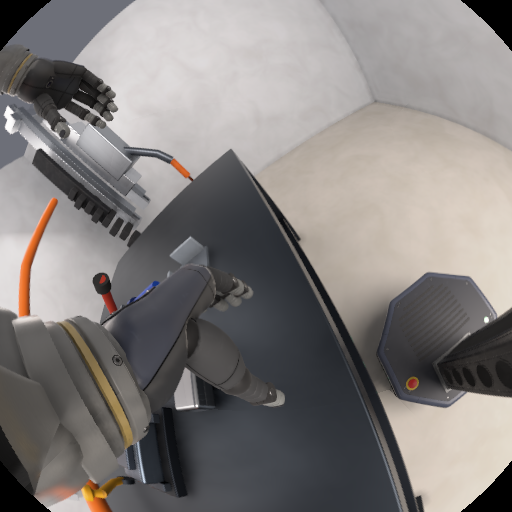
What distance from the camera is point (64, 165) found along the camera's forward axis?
88.6 centimetres

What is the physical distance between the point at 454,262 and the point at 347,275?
0.647 meters

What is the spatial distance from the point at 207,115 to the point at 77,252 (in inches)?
86.52

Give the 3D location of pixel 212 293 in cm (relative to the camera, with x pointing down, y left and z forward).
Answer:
(2.4, 2.8, 12.4)

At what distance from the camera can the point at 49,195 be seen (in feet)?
4.827

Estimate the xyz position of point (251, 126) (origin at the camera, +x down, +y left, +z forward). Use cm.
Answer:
(-151.5, 5.3, 197.0)

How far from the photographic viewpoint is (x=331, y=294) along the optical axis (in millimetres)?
1045

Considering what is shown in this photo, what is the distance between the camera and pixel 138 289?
0.684 metres

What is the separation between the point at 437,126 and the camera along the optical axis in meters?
1.044

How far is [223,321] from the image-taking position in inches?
13.41

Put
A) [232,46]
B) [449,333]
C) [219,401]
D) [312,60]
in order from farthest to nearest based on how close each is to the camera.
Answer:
[312,60] > [232,46] > [449,333] > [219,401]

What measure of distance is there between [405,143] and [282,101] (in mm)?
1438

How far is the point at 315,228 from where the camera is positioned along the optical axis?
4.502 feet

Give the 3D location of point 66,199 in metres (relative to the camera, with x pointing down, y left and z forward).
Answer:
(-0.777, 2.604, 1.741)

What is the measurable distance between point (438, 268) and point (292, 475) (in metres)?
1.094

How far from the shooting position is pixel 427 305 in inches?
20.18

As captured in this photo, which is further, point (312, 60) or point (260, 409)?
point (312, 60)

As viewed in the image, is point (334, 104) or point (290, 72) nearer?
point (290, 72)

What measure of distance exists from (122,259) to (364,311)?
1569 millimetres

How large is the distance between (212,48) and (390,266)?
8.424 feet

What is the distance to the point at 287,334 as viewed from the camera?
25.8 centimetres

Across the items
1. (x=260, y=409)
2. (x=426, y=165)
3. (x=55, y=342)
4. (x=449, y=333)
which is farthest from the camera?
(x=426, y=165)

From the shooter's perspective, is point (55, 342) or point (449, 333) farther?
point (449, 333)
